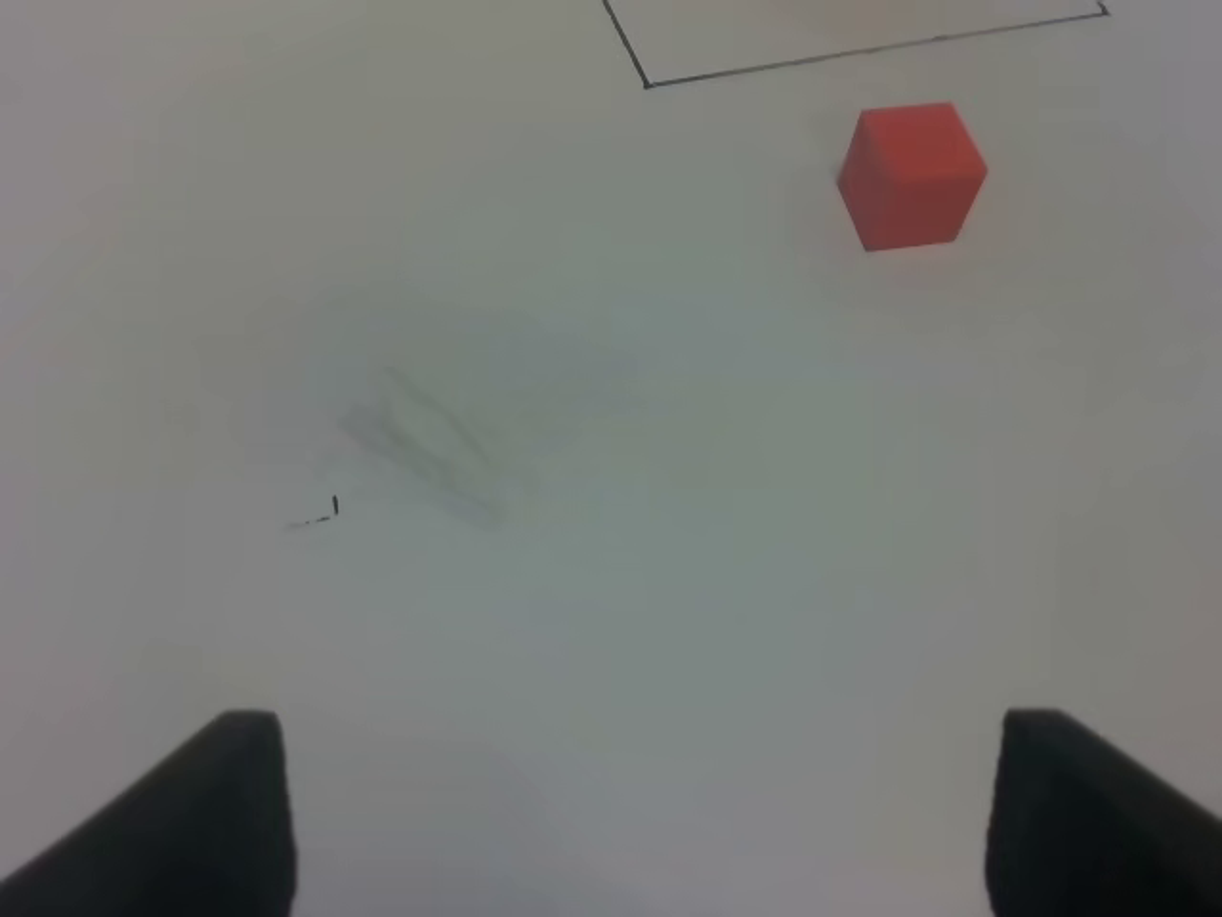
Estimate the red block's real width, not how big it looks in the image. Measure in cm.
=> 6.2
How far does the red block lie from the point of view of this shot? Measure in cm.
=> 44.9
